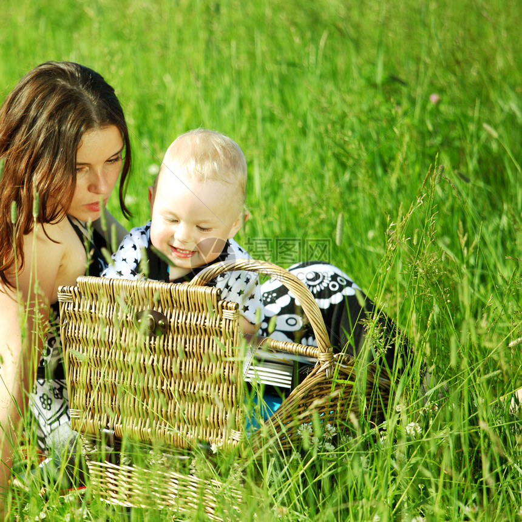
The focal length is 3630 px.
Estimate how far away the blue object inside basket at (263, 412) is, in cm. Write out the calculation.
Edges: (251, 392), (251, 432)
Actual size ≈ 5.5 cm
Apparent size = 432 − 392 = 40 px
Depth = focal length × actual size ÷ apparent size = 3630 × 5.5 ÷ 40 = 499.1 cm
